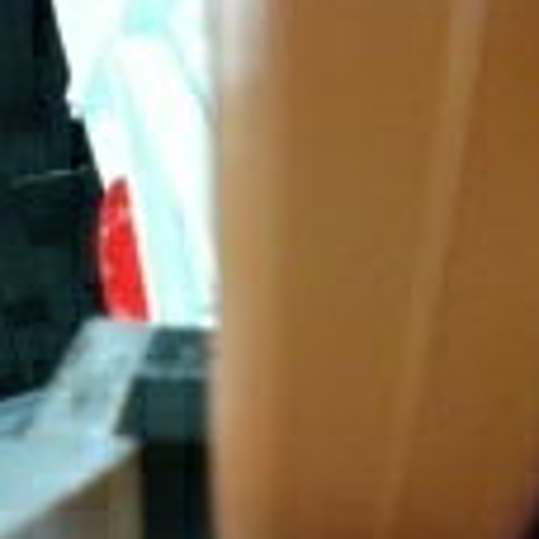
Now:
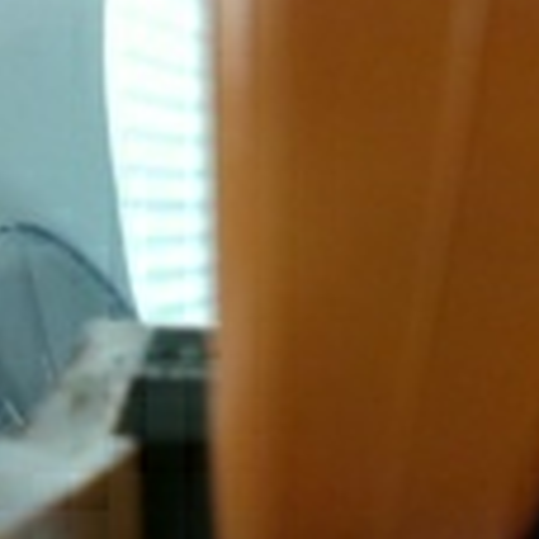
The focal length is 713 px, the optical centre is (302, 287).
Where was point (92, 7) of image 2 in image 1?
out of view
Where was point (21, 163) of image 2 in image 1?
out of view
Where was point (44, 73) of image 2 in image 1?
out of view
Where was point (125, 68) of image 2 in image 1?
out of view
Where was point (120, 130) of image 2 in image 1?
out of view
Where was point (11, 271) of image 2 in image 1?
out of view
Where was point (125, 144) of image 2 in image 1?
out of view
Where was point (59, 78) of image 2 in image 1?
out of view
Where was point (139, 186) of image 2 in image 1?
out of view
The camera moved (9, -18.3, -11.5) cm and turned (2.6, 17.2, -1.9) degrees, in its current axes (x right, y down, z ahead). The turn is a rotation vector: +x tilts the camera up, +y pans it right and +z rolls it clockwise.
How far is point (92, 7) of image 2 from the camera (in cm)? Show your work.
Same point in image 1: out of view, so can't triangulate
Estimated depth ~ 21.8 cm
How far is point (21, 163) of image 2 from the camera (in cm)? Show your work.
Same point in image 1: out of view, so can't triangulate
Estimated depth ~ 27.6 cm
